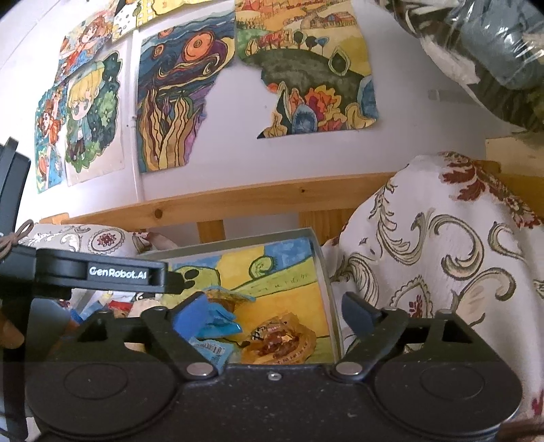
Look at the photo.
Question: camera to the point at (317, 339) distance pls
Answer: about 0.214 m

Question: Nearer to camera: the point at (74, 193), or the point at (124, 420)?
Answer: the point at (124, 420)

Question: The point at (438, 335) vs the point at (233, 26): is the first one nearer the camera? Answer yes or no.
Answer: yes

